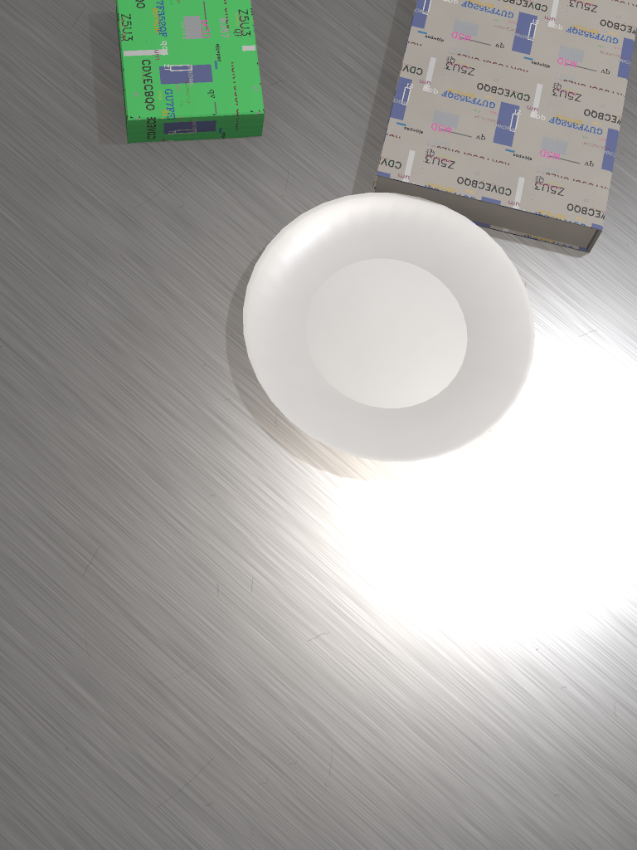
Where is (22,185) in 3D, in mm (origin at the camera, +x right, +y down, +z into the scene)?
(-163, -132, 850)

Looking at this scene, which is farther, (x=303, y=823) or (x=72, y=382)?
(x=72, y=382)

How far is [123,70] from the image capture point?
85.1cm

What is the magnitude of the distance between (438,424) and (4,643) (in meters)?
0.25

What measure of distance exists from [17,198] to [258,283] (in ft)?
0.47

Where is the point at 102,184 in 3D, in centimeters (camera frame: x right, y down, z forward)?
(-12.0, -13.3, 85.5)

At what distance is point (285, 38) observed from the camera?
2.952 feet

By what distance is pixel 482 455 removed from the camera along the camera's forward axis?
821 millimetres

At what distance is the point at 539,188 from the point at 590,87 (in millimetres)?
74

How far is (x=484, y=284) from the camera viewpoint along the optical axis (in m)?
0.84

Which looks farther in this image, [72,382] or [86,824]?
[72,382]

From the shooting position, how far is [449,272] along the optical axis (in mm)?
849

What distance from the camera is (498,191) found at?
846 millimetres

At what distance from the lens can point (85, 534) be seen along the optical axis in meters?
0.78

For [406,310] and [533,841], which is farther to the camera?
[406,310]

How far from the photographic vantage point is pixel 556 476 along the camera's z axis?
82.1 centimetres

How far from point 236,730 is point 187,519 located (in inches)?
4.37
